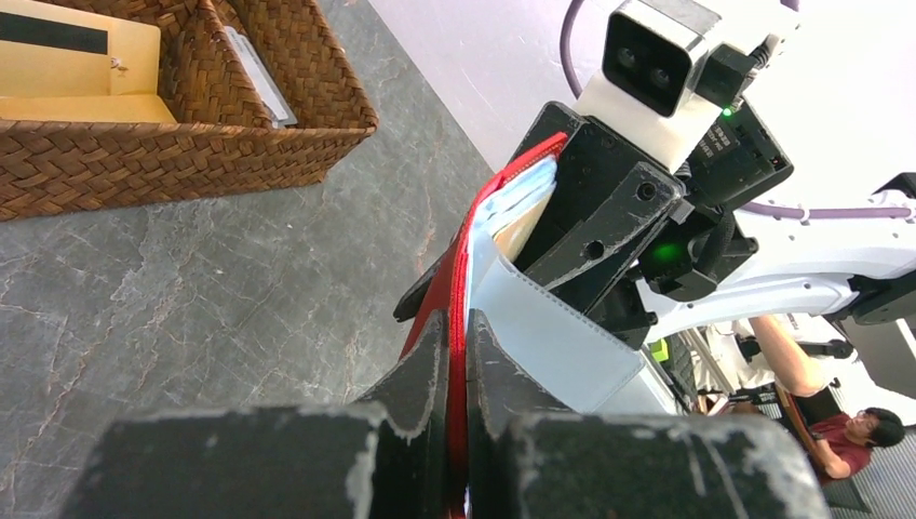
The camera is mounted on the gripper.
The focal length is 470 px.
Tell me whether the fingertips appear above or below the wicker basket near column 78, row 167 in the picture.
Below.
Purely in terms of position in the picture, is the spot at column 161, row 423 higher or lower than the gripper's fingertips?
Lower.
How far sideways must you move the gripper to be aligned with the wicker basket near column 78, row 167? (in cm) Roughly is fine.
Left: 17 centimetres.
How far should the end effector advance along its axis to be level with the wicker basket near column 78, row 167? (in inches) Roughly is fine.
3 inches.
